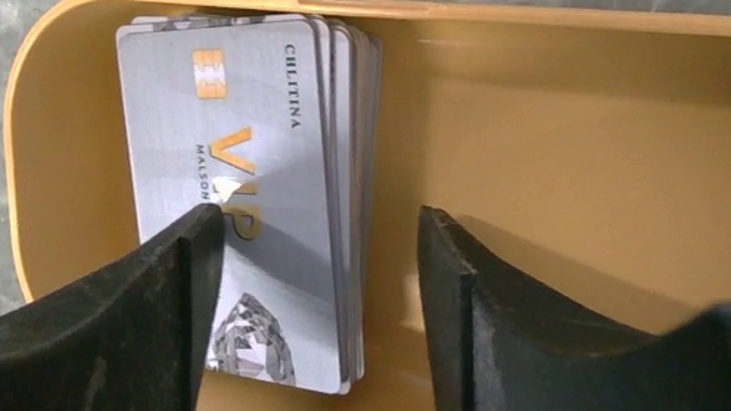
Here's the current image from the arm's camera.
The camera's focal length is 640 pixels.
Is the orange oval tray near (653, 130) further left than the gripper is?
no

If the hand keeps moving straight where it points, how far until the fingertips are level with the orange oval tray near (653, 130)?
The forward offset of the orange oval tray near (653, 130) from the gripper's fingertips along the approach axis is 0.3 in.

